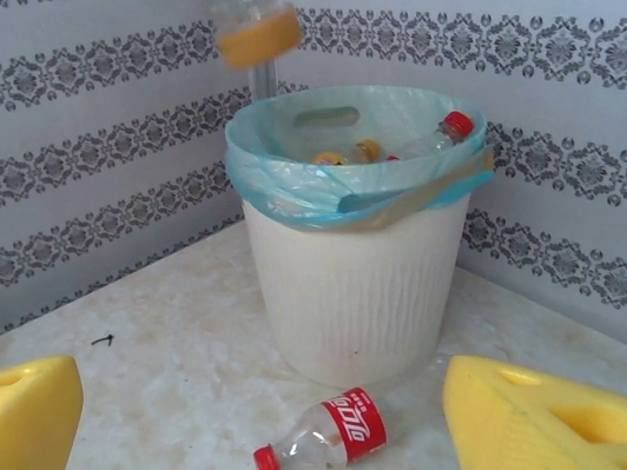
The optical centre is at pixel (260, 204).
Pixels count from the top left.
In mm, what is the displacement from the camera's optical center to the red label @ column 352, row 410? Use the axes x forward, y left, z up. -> (455, -91, -204)
